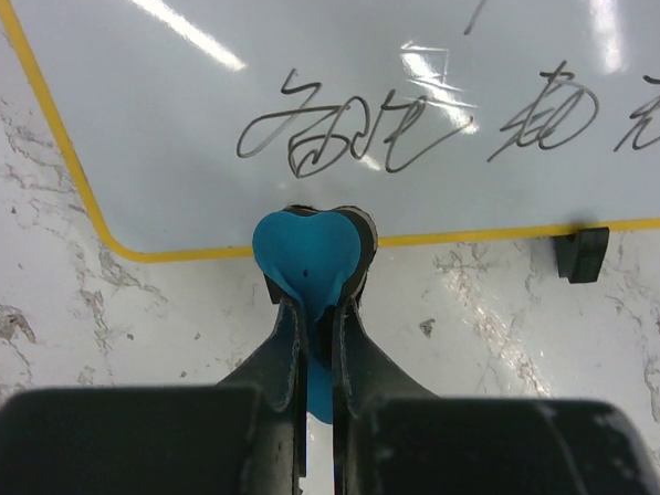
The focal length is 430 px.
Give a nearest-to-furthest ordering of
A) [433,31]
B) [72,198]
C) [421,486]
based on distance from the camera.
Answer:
1. [421,486]
2. [433,31]
3. [72,198]

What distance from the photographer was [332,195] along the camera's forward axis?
200 mm

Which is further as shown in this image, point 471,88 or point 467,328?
point 467,328

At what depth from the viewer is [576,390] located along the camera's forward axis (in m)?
0.232

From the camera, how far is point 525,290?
0.236m

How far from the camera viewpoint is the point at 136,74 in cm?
17.1

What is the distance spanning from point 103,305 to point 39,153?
0.099 meters

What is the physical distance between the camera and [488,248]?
237mm

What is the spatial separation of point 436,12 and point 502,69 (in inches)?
1.36

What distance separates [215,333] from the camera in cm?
24.4

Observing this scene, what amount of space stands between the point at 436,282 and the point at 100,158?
0.177 m

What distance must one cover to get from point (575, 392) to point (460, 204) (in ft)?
0.413

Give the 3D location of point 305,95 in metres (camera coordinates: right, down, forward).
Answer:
(-0.010, -0.061, 0.175)

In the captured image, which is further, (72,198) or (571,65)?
(72,198)

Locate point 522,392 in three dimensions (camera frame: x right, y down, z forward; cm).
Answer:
(10.5, 7.9, 23.3)

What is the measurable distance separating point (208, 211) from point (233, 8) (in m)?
0.088

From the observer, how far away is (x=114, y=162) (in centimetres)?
19.2

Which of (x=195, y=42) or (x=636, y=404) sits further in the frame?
(x=636, y=404)

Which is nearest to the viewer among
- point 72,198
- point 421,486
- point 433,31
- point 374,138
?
point 421,486

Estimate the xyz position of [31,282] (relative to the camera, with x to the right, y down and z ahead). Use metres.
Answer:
(-0.176, 0.021, 0.252)

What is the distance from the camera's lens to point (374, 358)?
96mm

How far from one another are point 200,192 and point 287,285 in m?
0.088

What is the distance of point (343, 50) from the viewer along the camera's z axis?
0.166 m
